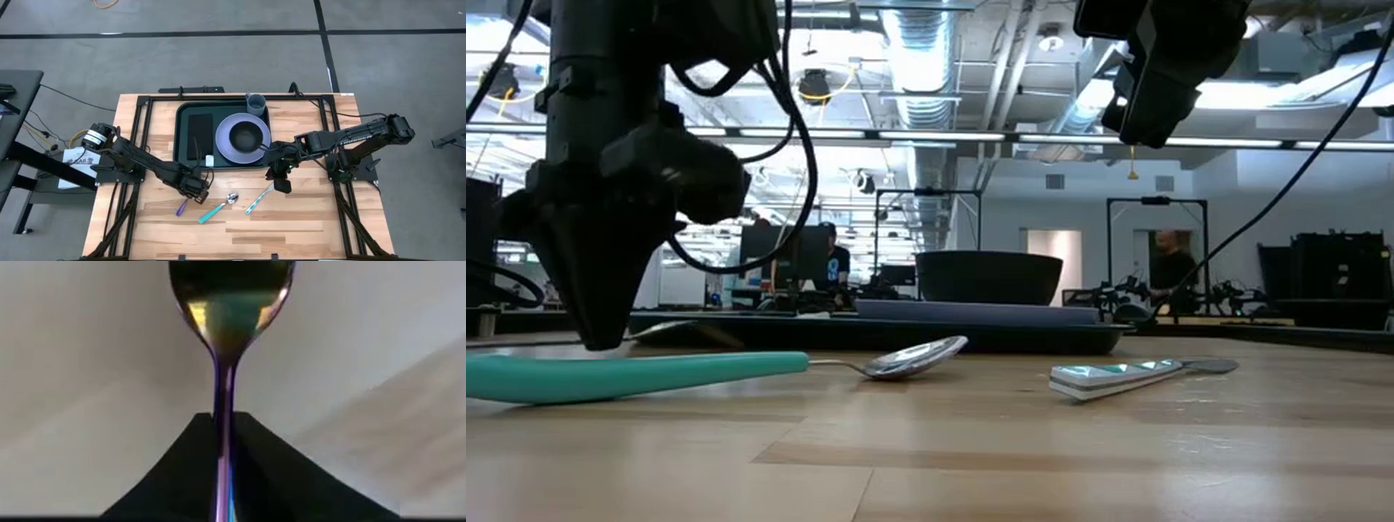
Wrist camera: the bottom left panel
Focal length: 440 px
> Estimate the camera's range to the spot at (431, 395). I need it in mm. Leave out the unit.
145
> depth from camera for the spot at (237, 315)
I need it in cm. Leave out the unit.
9.8
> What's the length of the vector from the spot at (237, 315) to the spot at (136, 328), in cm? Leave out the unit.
3.3
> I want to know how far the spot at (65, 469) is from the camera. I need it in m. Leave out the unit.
0.130
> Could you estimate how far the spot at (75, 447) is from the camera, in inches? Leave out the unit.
5.0
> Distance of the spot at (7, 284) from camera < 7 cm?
no
